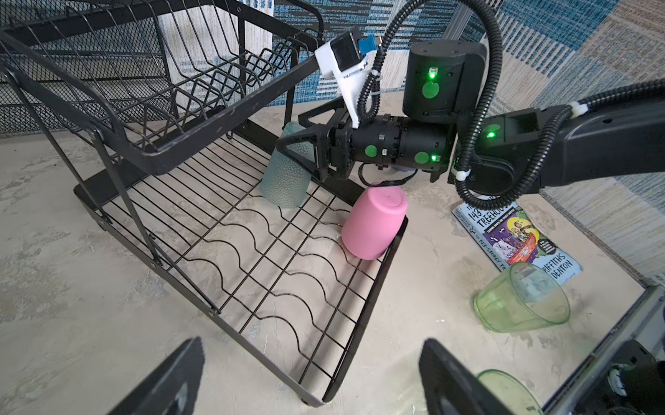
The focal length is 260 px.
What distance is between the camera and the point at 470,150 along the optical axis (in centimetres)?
26.3

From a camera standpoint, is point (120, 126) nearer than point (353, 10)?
Yes

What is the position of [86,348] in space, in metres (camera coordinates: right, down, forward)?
(-0.286, 0.154, 0.276)

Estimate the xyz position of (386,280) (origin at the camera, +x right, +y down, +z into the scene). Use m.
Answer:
(0.086, 0.112, 0.429)

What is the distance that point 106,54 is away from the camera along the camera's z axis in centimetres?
39.9

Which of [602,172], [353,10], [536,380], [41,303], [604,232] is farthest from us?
[604,232]

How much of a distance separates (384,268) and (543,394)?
0.28 m

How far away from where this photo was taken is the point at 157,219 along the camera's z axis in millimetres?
369

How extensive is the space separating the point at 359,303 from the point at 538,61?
0.72m

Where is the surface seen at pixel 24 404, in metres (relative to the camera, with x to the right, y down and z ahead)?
(-0.316, 0.190, 0.239)

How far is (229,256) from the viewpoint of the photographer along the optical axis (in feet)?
1.22

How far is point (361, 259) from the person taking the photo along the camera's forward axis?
419 millimetres

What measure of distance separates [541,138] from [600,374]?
419 mm

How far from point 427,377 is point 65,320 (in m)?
0.41

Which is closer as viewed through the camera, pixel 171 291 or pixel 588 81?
pixel 171 291

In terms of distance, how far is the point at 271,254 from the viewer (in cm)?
39.0

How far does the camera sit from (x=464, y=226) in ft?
1.79

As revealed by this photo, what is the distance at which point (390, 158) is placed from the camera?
31.5cm

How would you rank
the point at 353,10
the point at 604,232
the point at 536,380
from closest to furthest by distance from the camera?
the point at 536,380, the point at 353,10, the point at 604,232

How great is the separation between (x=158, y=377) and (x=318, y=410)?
0.979 feet

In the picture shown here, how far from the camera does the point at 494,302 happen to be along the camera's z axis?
0.40 metres

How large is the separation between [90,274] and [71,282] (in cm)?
2.0

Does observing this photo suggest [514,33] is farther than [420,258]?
Yes
